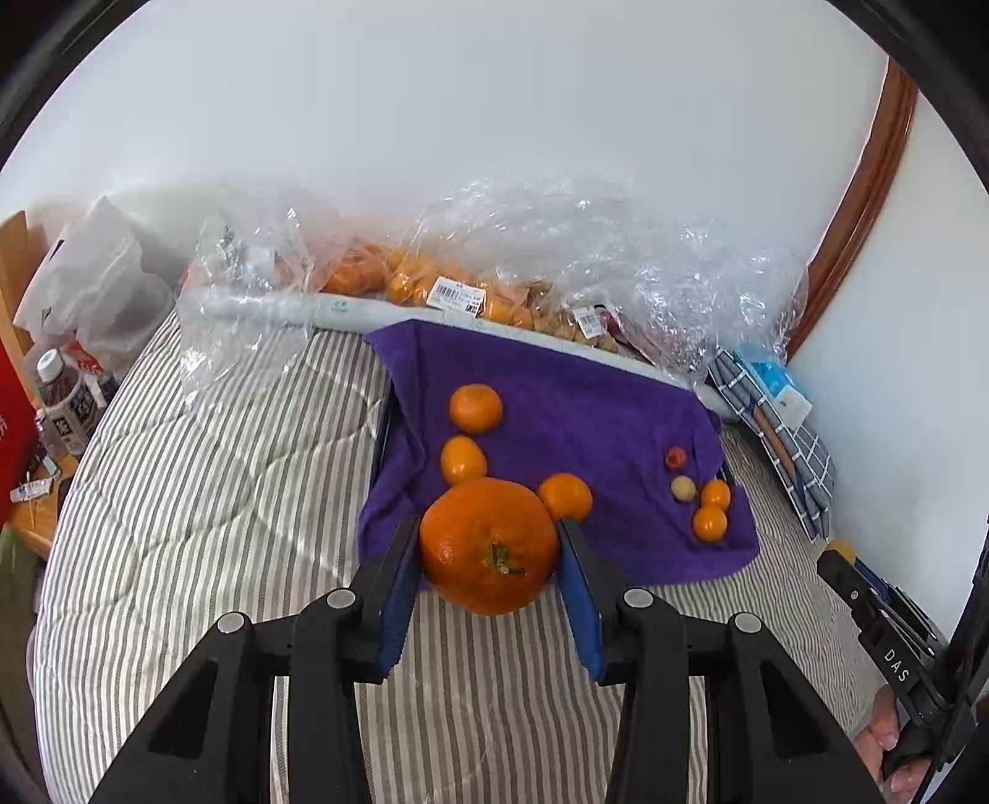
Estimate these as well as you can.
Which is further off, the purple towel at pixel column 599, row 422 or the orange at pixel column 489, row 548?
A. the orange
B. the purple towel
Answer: B.
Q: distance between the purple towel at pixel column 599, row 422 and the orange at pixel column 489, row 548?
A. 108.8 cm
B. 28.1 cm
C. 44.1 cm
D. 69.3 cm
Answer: B.
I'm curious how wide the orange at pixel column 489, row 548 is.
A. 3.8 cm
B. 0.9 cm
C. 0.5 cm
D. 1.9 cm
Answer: A.
